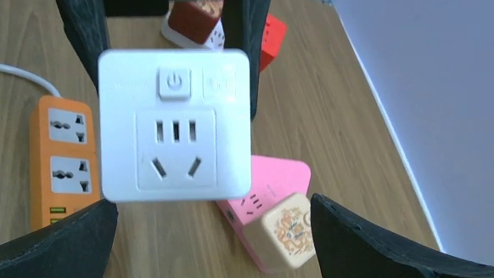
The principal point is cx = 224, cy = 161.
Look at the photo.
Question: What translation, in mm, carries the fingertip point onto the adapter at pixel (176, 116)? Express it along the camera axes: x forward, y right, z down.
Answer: (-20, -13, -36)

